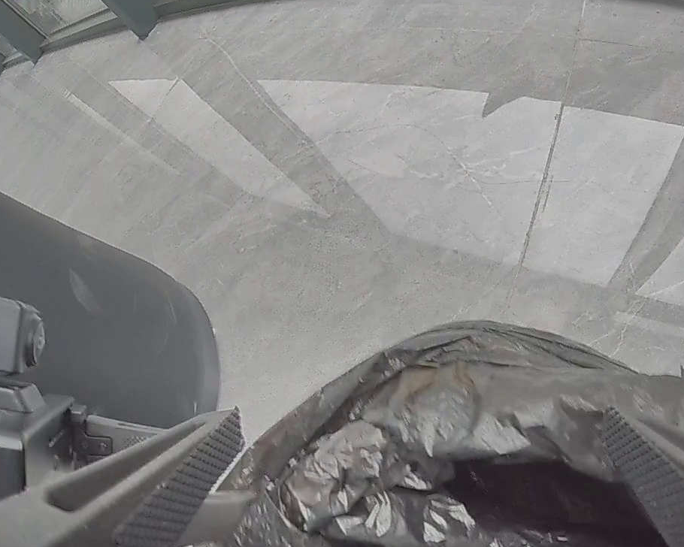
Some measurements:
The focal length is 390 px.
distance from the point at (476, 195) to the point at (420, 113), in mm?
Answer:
about 141 mm
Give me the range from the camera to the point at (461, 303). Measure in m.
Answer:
about 0.359 m
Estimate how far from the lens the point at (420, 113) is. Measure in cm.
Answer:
about 44.4 cm
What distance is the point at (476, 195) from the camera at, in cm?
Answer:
about 38.0 cm
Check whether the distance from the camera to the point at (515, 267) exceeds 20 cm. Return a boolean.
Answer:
true
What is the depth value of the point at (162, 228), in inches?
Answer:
about 23.6 in
